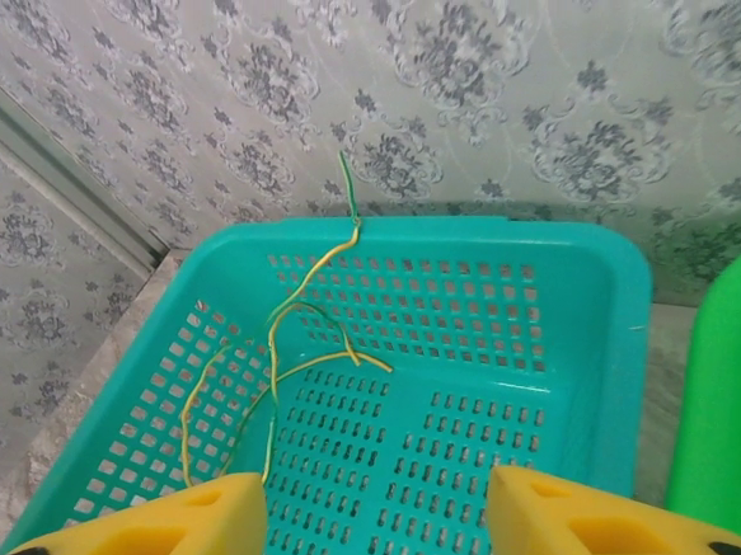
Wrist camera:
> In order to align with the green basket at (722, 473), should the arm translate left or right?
right
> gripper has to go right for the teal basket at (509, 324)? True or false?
true
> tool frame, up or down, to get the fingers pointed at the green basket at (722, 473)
down
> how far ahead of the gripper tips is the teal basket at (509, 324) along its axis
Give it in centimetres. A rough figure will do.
16 cm
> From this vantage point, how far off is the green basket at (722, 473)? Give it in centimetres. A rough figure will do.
15 cm
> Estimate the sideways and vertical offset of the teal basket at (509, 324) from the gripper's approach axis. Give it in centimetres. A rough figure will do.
right 7 cm, then down 5 cm
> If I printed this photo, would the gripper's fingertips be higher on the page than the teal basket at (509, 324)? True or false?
false
